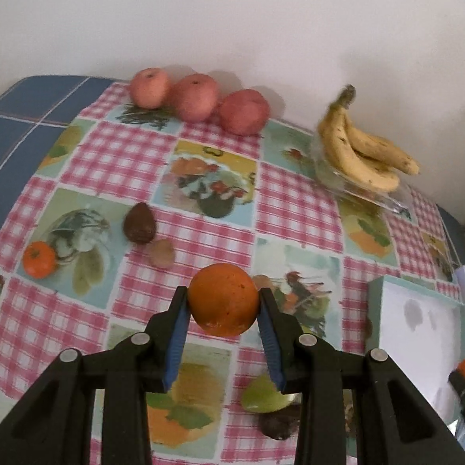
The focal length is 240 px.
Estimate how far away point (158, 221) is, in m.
0.25
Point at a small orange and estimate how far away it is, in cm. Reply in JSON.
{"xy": [224, 301], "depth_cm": 10.1}
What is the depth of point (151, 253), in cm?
21.4
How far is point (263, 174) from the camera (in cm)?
31.9
